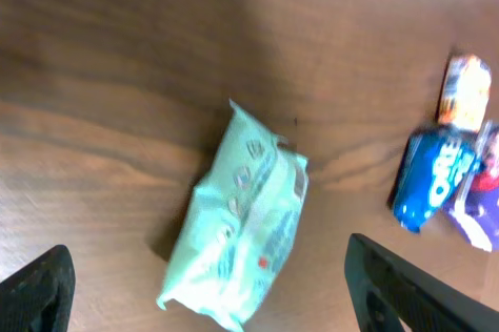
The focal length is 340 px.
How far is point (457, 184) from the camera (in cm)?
35.7
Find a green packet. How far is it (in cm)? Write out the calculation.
Pixel: (238, 232)
Opposite edges: (209, 316), (272, 133)
Size in pixels = sqrt((272 - 209)^2 + (316 - 133)^2) = 194 px
Real size: about 11.3 cm
Depth = focal length * real size / size in pixels = 340 * 11.3 / 194 = 19.8 cm
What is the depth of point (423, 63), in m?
0.368
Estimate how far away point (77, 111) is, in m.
0.166
